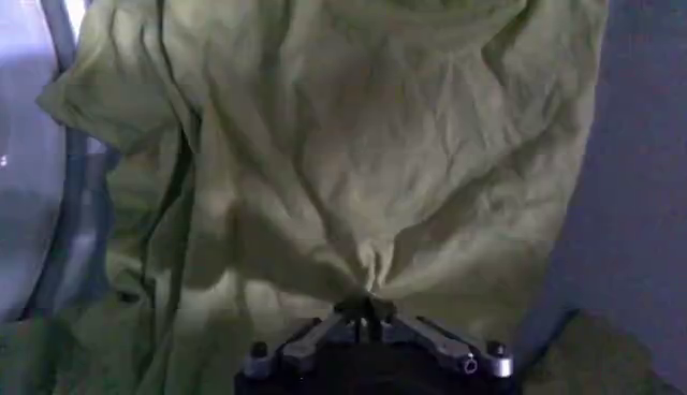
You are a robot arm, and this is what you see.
Q: Depth estimate for the point at (625, 204), please. (Unit: centimetres) Return JSON.
A: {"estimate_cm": 20.6}
Q: From the camera, how far is the point at (622, 232)? (Unit: centimetres) Return JSON.
A: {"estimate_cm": 20.6}
Q: Compare the point at (291, 129) with the point at (615, 83): which one is closer to the camera? Return JSON.
A: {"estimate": "point at (291, 129)"}
Q: Please tell me the depth of the point at (286, 50) as seen from the camera. (Unit: centimetres) Return JSON.
A: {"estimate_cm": 17.3}
Q: the camera and the drum wall at (644, 193) more than 30cm apart? Return JSON.
A: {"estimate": false}
Q: The point at (266, 72) closer than the point at (572, 228)? Return JSON.
A: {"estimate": true}
